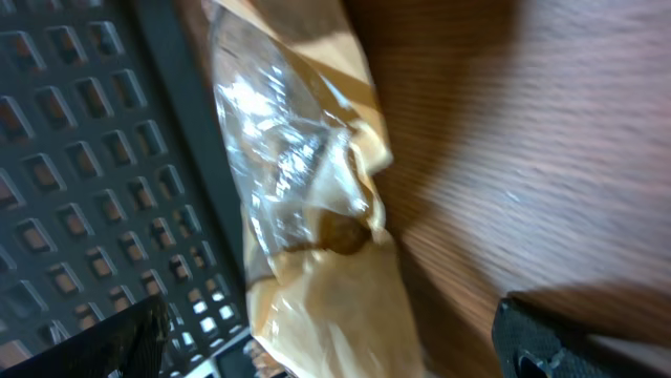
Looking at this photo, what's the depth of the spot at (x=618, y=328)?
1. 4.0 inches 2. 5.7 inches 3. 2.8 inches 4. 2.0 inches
3.
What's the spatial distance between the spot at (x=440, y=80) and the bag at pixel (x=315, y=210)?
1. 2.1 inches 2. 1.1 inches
1.
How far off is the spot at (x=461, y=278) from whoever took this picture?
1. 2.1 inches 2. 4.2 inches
2.
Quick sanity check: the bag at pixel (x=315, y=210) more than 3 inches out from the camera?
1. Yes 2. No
1.
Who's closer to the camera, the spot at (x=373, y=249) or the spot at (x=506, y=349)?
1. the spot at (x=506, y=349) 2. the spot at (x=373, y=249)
1.
